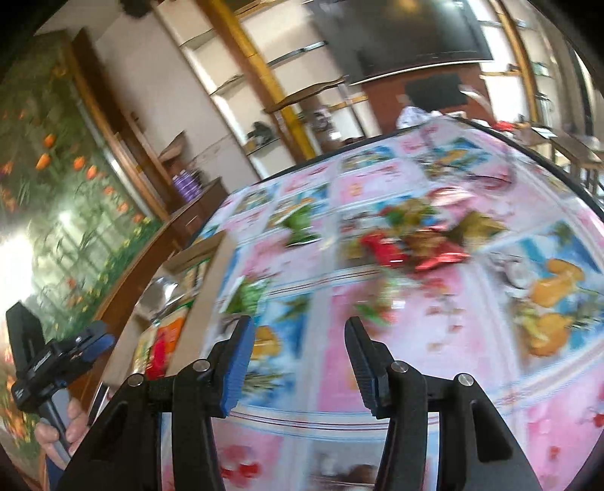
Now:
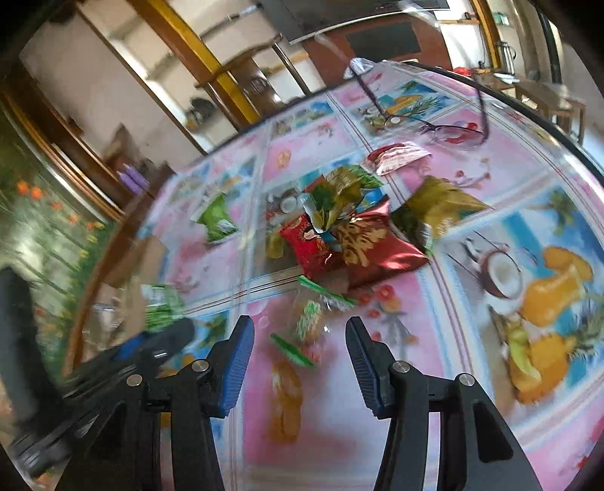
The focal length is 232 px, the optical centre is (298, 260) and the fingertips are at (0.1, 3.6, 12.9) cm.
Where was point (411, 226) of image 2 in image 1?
[457, 238]
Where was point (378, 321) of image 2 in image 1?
[435, 299]
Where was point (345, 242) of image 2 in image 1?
[416, 244]
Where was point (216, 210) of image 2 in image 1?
[299, 219]
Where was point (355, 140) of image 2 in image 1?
[415, 182]
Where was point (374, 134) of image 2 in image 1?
[430, 178]
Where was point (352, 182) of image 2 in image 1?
[418, 209]
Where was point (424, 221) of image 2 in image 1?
[466, 236]
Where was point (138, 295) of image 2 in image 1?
[210, 279]
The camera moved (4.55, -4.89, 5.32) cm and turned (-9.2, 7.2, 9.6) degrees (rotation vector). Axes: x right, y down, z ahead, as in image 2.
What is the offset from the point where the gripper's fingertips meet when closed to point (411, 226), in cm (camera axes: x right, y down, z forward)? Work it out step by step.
Same point in image 1: (457, 238)
Lens distortion: too large to triangulate
Depth ≈ 13.2 cm
Right of the camera ≈ 7.1 cm
Down from the camera ≈ -2.2 cm
From the fingertips = (right, down, depth) - fingertips = (7.1, -2.2, 13.2) - (0.1, 3.6, 12.9) = (7.0, -5.8, 0.3) cm
If I closed now, would that point be between the fingertips? no
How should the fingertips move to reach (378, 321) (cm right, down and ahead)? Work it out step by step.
Same point in image 1: (435, 299)
Lens distortion: large, but it has little effect on this depth
Corrected for the turn = (435, 299) rotated by (9.2, -7.2, -9.6) degrees = (399, 241)
Shift in y = 241 - 321 = -80 px
Pixels from centre = 241 - 260 = -19 px
Depth = (focal length * move down - pixels from centre * move ahead) / shift = (232 * (-4.89) - (-19) * 5.32) / (-80) = (-1134.48 - (-101.08)) / (-80) = -1033.4 / (-80) = 12.9 cm
Right of the camera ≈ 4.8 cm
Down from the camera ≈ 3.6 cm
From the fingertips = (right, down, depth) - fingertips = (4.8, 3.6, 12.9) - (0.1, 3.6, 12.9) = (4.7, 0.0, 0.0) cm
If I closed now, would that point be between the fingertips? maybe
